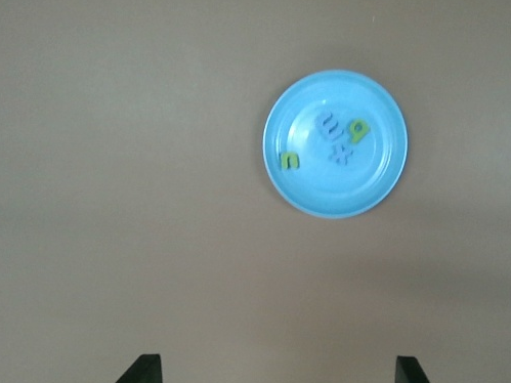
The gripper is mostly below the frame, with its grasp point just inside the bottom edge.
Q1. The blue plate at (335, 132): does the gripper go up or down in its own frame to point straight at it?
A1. The gripper should go up.

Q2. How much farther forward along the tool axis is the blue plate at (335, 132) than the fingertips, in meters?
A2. The blue plate at (335, 132) is 0.415 m ahead.

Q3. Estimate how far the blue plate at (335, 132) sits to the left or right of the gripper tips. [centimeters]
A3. 5.5 cm to the right, more or less.

